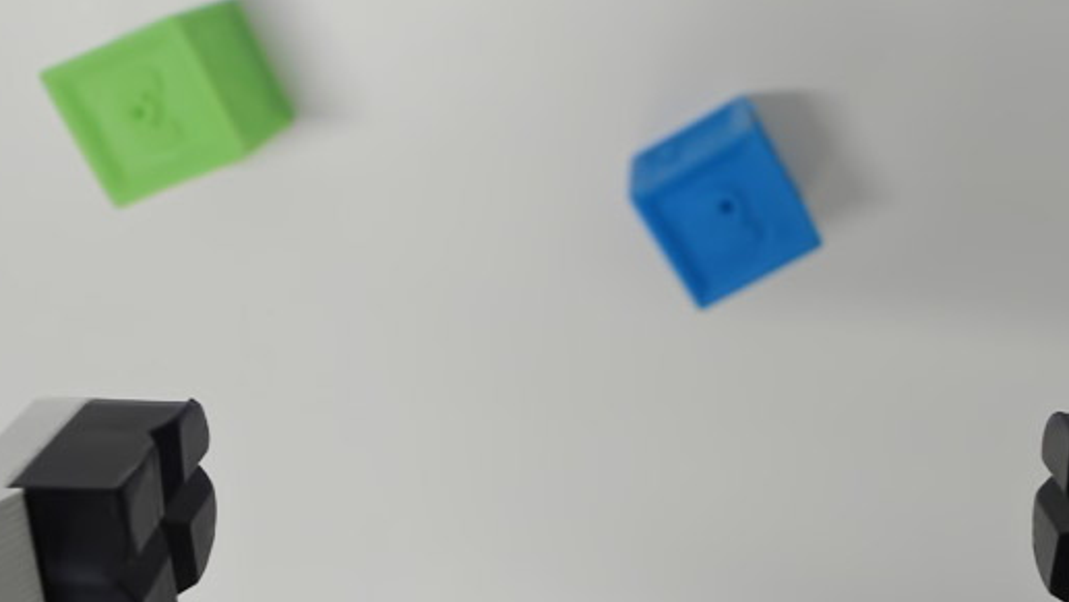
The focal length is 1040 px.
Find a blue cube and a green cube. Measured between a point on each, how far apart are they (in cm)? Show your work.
Blue cube: at (724, 201), depth ≈ 38.6 cm
Green cube: at (170, 100), depth ≈ 37.6 cm
Offset across the image ≈ 20.2 cm
Depth offset = 38.6 − 37.6 = 1.0 cm
Straight-line distance = √(offset across the image² + depth offset²) = √(20.2² + 1.0²) = 20.2 cm
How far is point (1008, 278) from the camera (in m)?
0.440
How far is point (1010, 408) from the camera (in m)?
0.456
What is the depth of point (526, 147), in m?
0.429
